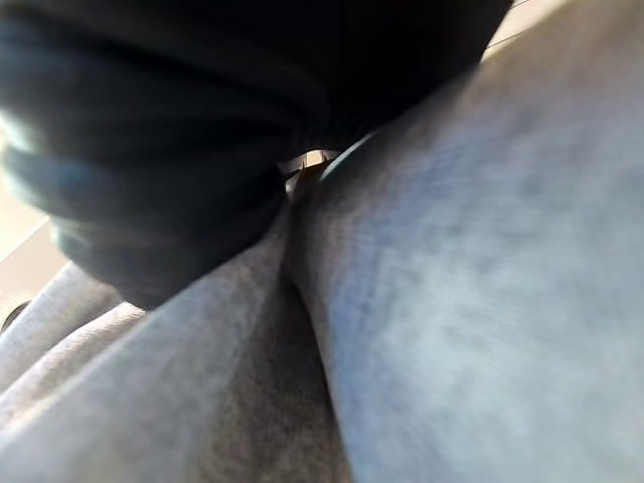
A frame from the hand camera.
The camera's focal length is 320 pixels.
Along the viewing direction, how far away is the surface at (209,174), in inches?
About 2.4 in.

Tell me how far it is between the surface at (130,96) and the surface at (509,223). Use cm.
About 6.1 cm, straight-line.

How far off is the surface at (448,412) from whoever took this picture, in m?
It's 0.051 m away.

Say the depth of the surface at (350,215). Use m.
It's about 0.071 m away.

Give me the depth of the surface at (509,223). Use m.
0.049 m from the camera.

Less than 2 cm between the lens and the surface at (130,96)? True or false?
false

